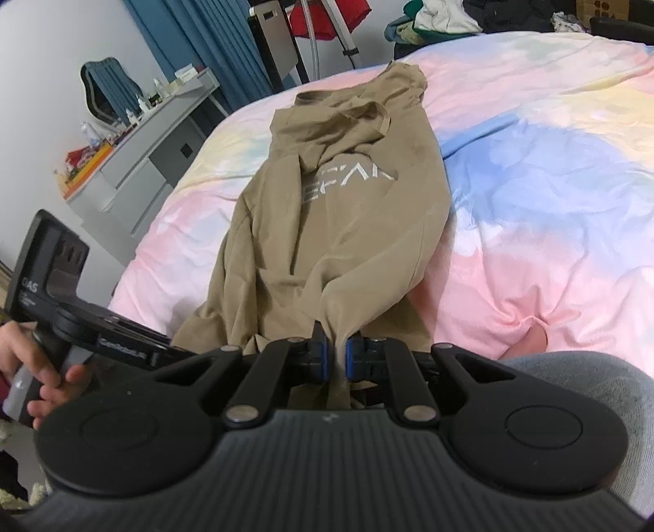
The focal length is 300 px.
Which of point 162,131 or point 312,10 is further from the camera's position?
point 162,131

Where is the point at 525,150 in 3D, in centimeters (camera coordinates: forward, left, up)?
(31.9, -24.9, 13.5)

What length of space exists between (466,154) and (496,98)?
0.174 m

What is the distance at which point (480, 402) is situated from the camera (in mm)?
55

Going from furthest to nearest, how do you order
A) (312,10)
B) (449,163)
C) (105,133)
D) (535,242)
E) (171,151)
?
(171,151) > (105,133) > (312,10) > (449,163) > (535,242)

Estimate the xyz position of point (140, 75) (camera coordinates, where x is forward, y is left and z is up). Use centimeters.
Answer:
(166.1, 146.6, 135.8)

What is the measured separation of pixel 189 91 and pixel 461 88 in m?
1.777

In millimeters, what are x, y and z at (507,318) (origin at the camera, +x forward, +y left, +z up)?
(206, -136, -50)

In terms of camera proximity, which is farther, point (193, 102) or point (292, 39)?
point (193, 102)

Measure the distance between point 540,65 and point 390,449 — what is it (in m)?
0.685

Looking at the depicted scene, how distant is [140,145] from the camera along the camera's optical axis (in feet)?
4.129

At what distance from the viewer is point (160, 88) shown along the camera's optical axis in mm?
1654

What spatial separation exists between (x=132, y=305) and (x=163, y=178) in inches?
47.09

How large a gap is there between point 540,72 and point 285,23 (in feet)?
3.718

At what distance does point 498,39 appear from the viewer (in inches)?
19.71

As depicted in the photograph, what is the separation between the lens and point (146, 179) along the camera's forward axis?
4.192 ft

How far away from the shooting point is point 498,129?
1.188 feet

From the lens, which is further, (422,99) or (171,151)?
(171,151)

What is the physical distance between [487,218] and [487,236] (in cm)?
2.6

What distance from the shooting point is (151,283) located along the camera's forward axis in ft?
1.429

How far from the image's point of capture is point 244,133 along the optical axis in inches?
25.05

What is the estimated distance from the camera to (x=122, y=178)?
1154 mm

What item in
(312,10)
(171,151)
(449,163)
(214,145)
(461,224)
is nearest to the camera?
(461,224)
